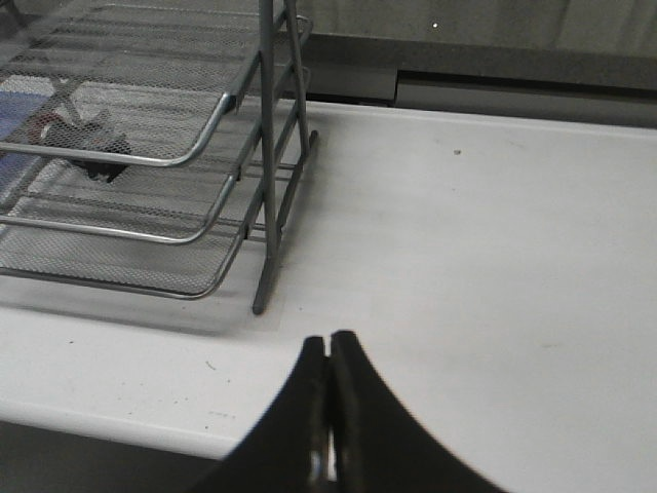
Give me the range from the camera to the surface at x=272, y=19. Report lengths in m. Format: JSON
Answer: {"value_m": 0.372}
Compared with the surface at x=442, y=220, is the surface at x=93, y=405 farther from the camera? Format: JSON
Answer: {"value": false}
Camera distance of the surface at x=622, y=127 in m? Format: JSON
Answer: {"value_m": 0.648}
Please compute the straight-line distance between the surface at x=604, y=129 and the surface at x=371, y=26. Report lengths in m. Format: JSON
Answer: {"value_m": 0.322}
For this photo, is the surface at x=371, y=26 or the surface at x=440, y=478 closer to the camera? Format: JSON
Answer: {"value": "surface at x=440, y=478"}
